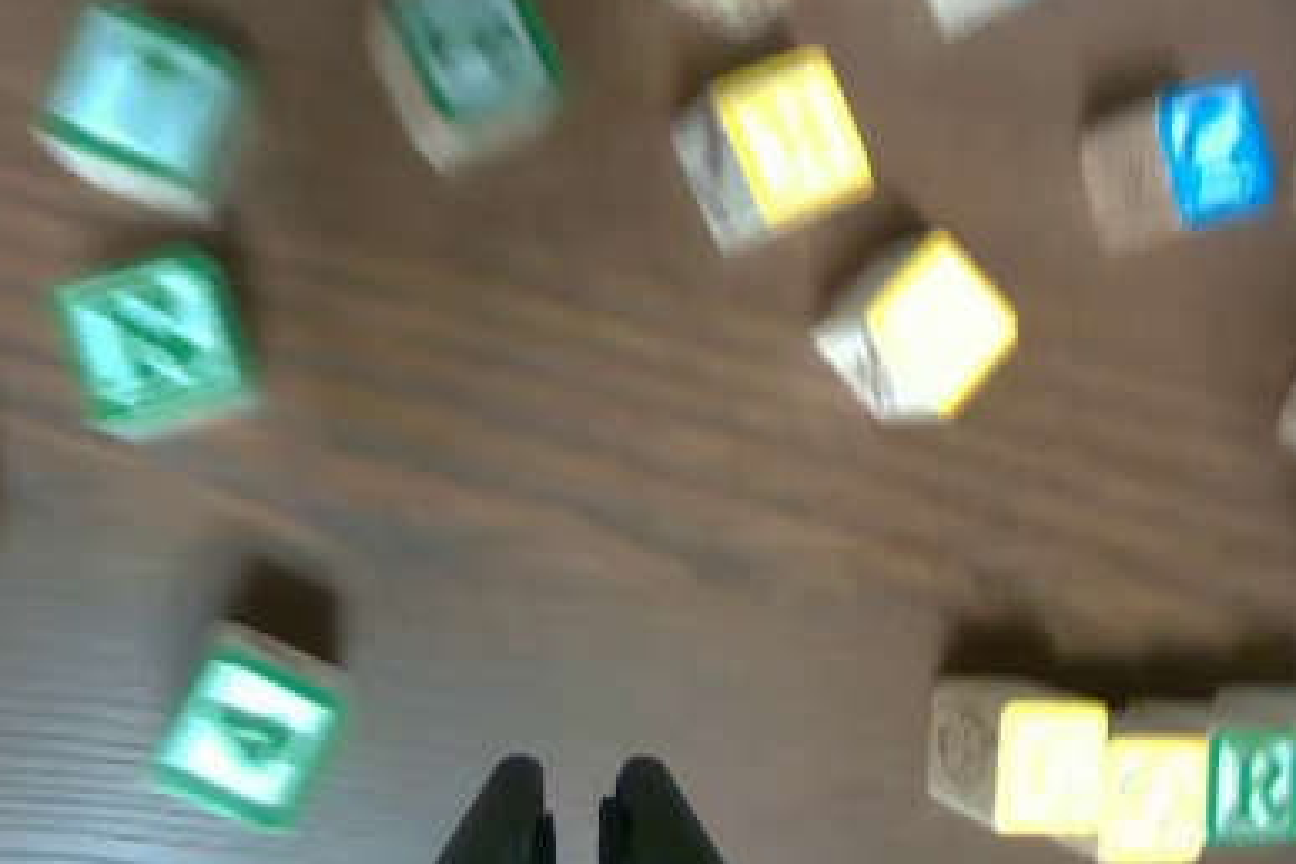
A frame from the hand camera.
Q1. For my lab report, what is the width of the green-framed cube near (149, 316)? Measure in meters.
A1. Roughly 0.033 m.

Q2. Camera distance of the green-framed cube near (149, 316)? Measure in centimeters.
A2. Roughly 21.3 cm.

